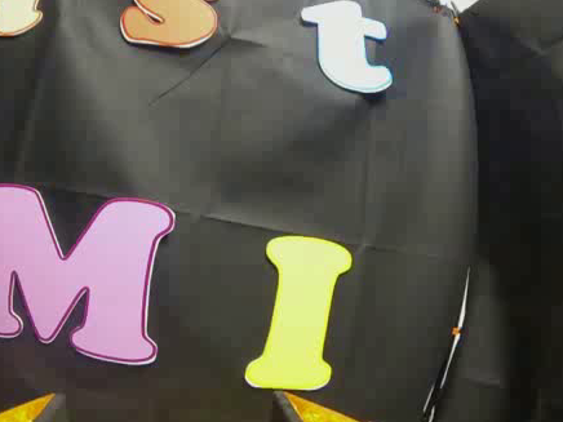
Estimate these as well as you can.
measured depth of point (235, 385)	676 millimeters
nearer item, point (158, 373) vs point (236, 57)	point (158, 373)
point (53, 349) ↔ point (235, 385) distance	333 millimeters
